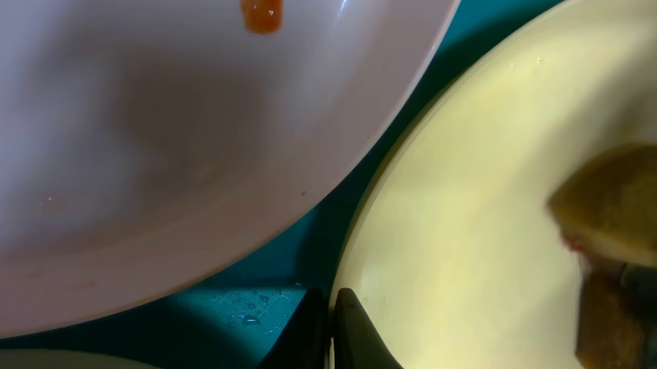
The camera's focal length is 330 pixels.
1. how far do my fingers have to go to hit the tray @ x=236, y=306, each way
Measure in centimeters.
2.7 cm to the left, 0.4 cm down and 0.2 cm forward
